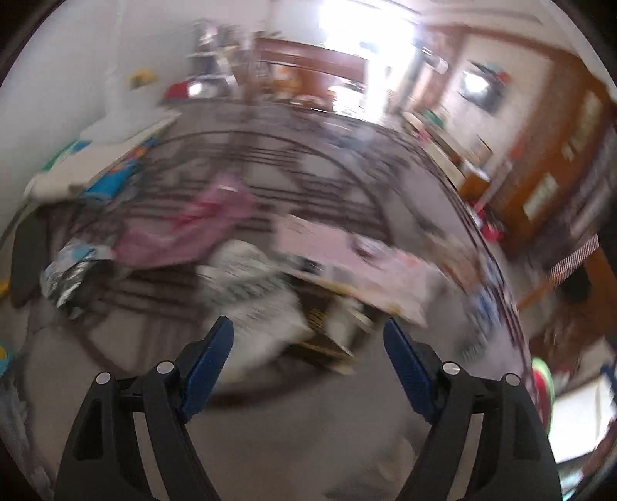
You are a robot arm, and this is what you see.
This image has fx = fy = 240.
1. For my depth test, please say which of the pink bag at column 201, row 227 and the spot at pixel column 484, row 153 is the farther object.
the spot at pixel column 484, row 153
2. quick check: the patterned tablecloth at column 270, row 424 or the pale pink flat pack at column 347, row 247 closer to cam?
the patterned tablecloth
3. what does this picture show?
it shows a robot-style gripper over a dark patterned surface littered with various wrappers and packets.
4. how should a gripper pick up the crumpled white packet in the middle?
pinch it gently from both sides and lift slowly, since it looks soft and could slip or crush.
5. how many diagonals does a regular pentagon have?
five diagonals
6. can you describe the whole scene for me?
a dark table or cloth with curved line patterns is scattered with crumpled wrappers and packets in white, pink, silver and brown. two dark gripper fingers with blue-grey tips reach in from the bottom, and the background is a blurry, cluttered room with bright light at the top.
